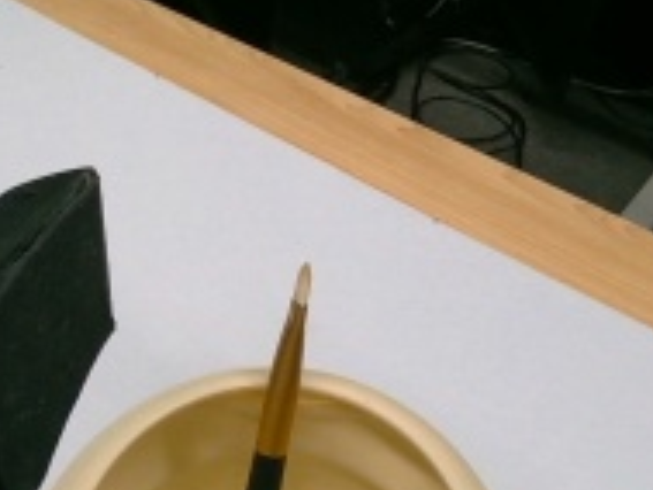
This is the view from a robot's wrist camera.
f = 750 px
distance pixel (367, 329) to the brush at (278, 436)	158 millimeters
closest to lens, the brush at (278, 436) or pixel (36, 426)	pixel (36, 426)
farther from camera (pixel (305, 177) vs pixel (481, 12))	pixel (481, 12)
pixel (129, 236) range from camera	350 millimeters
